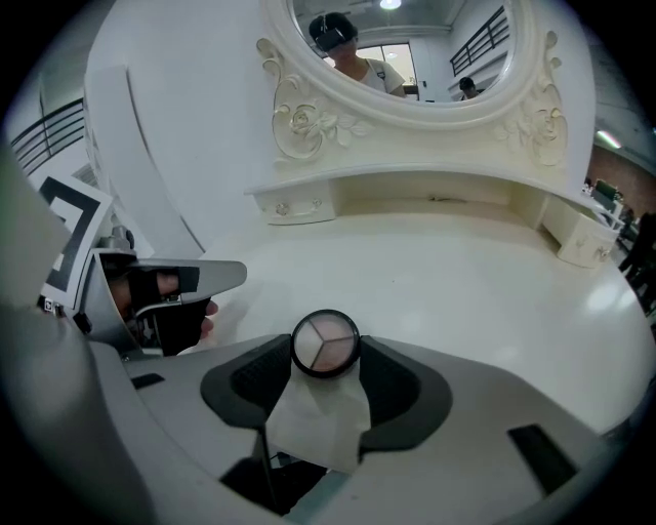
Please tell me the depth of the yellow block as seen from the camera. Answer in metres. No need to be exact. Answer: Yellow block not found.
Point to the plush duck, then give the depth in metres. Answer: Not in this picture.
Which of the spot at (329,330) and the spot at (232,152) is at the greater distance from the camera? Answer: The spot at (232,152).
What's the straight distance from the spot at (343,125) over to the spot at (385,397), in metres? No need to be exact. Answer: 0.39 m.
